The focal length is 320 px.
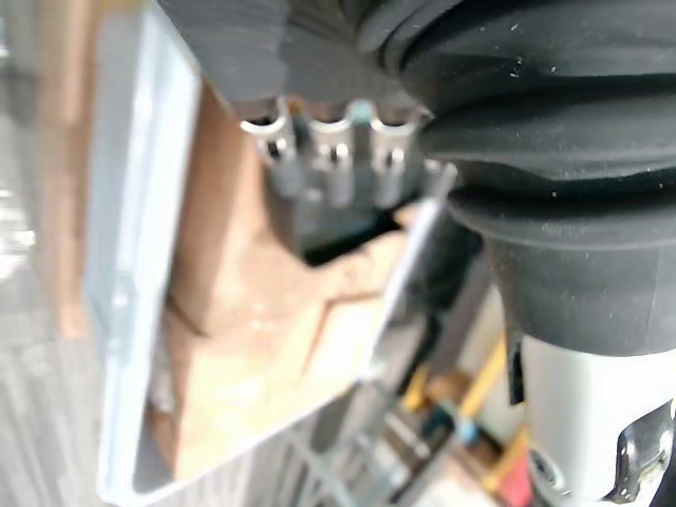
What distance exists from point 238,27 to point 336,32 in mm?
22

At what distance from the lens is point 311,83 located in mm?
89

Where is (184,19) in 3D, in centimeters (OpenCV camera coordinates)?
(-3.7, -5.4, 7.1)

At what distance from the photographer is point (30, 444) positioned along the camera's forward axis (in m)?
0.84

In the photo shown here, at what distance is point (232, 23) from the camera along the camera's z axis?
0.07 m

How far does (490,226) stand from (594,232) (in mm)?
18

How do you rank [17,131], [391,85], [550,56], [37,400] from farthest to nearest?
[37,400] → [17,131] → [391,85] → [550,56]

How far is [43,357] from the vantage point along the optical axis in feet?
2.46

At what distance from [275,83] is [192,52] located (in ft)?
0.07

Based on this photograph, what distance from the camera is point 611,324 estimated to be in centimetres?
6.9

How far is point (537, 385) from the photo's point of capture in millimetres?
86

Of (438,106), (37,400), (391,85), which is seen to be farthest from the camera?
(37,400)

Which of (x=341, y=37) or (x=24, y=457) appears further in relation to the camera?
(x=24, y=457)

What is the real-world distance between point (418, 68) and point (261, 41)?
0.126 ft

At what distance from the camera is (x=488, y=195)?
0.224ft

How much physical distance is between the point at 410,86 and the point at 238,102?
0.186 ft

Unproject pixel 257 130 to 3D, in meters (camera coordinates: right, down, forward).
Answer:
(-0.035, -0.051, 0.122)

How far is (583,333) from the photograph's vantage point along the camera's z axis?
2.83 inches

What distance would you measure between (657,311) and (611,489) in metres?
0.06

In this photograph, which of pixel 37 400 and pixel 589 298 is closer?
pixel 589 298

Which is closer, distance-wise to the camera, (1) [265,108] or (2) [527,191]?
(2) [527,191]

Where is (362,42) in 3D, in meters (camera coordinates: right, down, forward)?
(0.003, -0.043, 0.062)

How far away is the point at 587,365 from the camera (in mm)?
78
